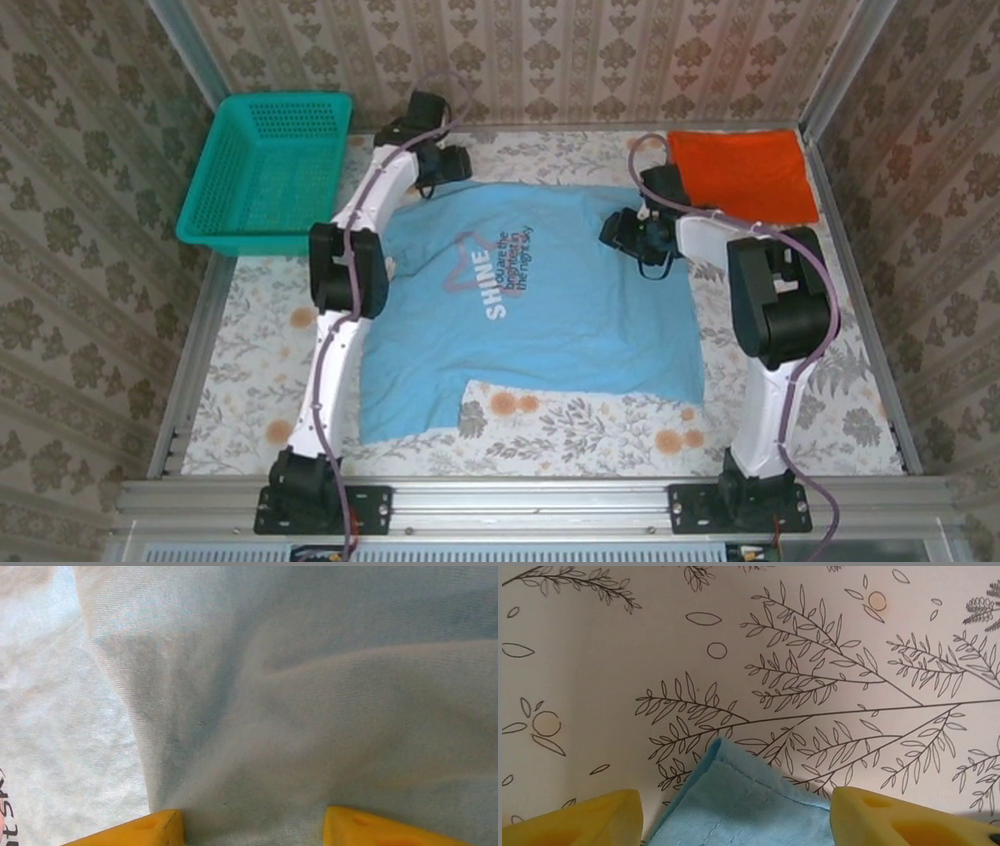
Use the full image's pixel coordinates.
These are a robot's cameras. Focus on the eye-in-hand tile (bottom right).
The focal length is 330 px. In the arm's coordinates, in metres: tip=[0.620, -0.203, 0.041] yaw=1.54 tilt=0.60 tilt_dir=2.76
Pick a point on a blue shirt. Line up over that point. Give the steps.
Blue shirt: at (740, 825)
Spot straight below the gripper: (728, 793)
Offset right in the picture ≈ 0.003 m
Offset up in the picture ≈ -0.010 m
Picture right, in the arm's axes = (cos(yaw), sin(yaw)) = (cos(1.54), sin(1.54)) = (0.031, 1.000)
Picture up, in the arm's axes = (-sin(yaw), cos(yaw)) = (-1.000, 0.031)
Move = offset right * picture right + offset up * picture up = 0.003 * (0.031, 1.000) + (-0.010) * (-1.000, 0.031) = (0.010, 0.003) m
Goal = tip + move = (0.620, -0.203) + (0.010, 0.003) = (0.630, -0.200) m
Length of the move = sqrt(0.010^2 + 0.003^2) = 0.010 m
Lined up before the move (within 0.02 m)? 0.010 < 0.02, so yes
